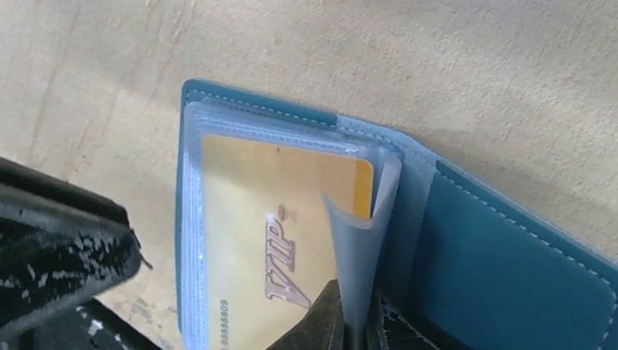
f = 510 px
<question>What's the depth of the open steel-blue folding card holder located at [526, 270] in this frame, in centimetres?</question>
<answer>12.0</answer>
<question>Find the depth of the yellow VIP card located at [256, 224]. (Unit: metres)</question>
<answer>0.164</answer>
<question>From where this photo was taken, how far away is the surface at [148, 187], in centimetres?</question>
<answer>20.2</answer>
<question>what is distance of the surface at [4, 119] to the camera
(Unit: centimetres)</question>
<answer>24.2</answer>
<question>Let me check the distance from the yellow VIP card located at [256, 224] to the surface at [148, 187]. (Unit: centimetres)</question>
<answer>6.0</answer>
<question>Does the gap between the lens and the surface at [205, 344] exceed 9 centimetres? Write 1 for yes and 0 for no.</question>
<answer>1</answer>
